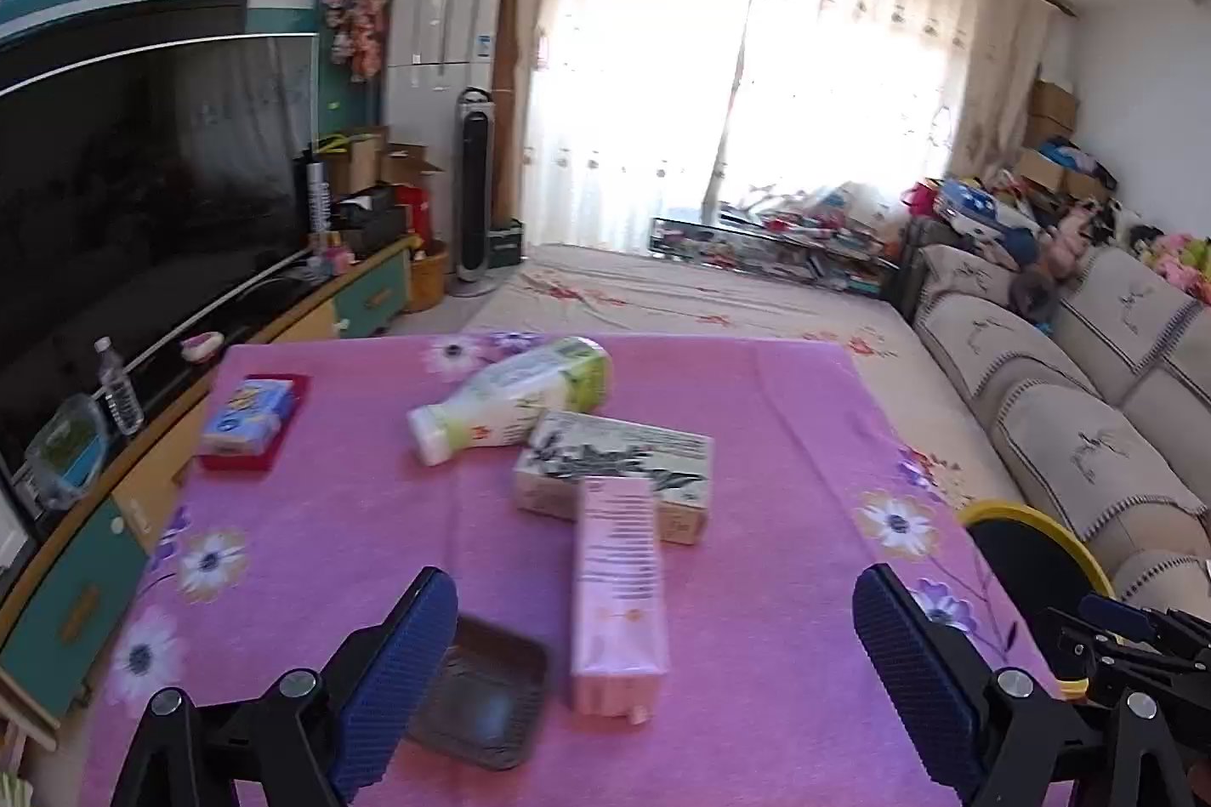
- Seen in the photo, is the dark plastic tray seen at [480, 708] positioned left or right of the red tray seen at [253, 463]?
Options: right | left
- right
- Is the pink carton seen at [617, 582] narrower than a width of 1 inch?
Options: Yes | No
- No
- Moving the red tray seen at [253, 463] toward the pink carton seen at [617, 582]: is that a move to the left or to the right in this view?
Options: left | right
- right
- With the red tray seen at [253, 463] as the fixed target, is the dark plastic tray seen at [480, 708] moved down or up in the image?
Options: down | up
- up
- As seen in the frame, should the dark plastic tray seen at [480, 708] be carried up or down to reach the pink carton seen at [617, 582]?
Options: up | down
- up
